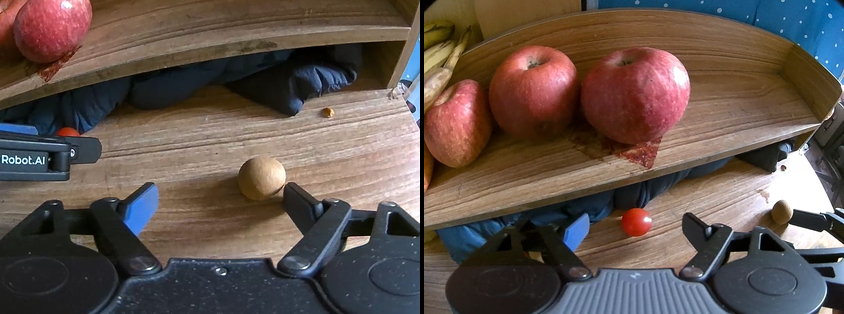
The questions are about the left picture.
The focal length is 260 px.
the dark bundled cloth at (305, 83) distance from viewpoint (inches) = 6.9
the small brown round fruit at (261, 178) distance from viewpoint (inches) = 5.7
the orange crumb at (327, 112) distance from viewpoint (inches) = 7.3
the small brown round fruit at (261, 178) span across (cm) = 3.0
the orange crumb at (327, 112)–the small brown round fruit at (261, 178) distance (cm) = 8.2
